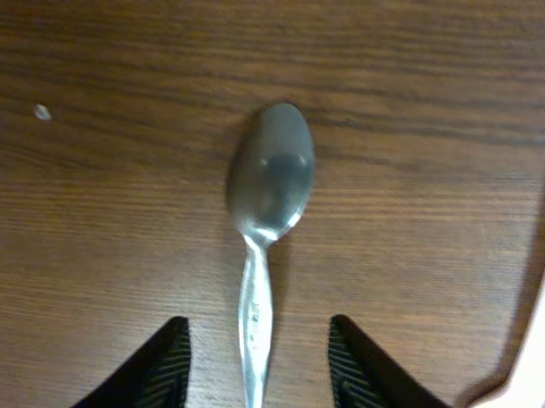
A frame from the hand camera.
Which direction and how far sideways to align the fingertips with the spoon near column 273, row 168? 4 mm right.
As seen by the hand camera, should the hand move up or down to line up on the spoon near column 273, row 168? Up.
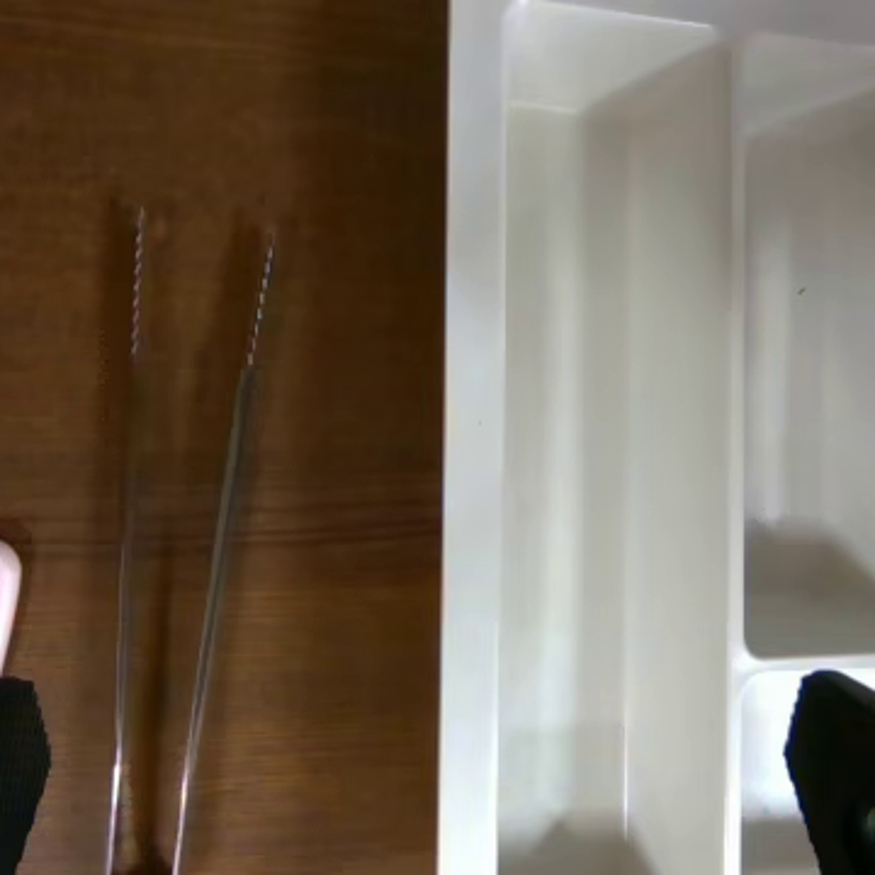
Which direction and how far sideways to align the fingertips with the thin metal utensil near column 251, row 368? 56 mm left.
